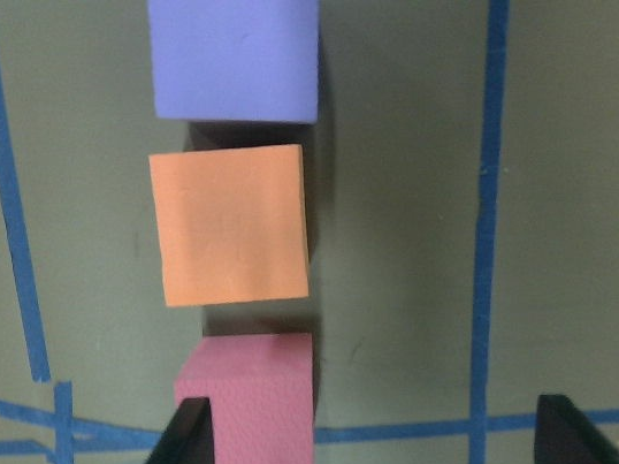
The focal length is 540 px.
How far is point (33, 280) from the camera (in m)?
0.274
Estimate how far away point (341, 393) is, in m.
0.298
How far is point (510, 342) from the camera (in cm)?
29.6
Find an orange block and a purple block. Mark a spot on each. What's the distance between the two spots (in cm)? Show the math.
Orange block: at (229, 206), depth ≈ 21.3 cm
Purple block: at (231, 60), depth ≈ 19.5 cm
Difference in the image plane ≈ 5.1 cm
Depth difference = 21.3 - 19.5 = 1.8 cm
Total distance = √(difference in the image plane² + depth difference²) = √(5.1² + 1.8²) = 5.4 cm
